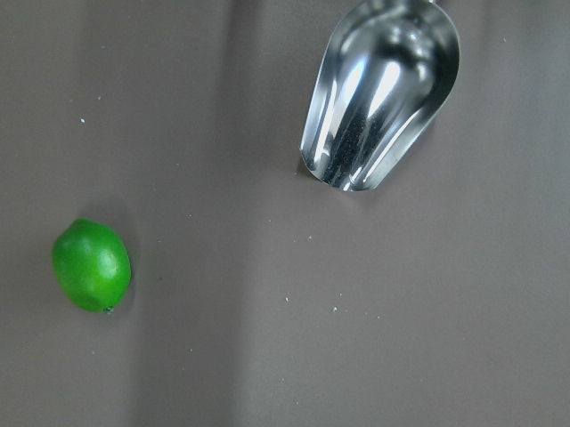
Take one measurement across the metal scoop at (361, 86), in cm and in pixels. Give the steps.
Real size ≈ 9.4 cm
Opposite edges: (317, 72), (437, 112)
Size in the image = √((437 - 317)² + (112 - 72)²) = 126 px
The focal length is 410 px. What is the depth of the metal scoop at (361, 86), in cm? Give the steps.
Depth = focal length · real size / size in the image = 410 · 9.4 / 126 = 30.6 cm
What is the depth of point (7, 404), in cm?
34.8
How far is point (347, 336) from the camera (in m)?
0.34
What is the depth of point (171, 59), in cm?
34.0
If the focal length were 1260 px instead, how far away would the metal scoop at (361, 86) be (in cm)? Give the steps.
Depth = focal length · real size / size in the image = 1260 · 9.4 / 126 = 94.0 cm
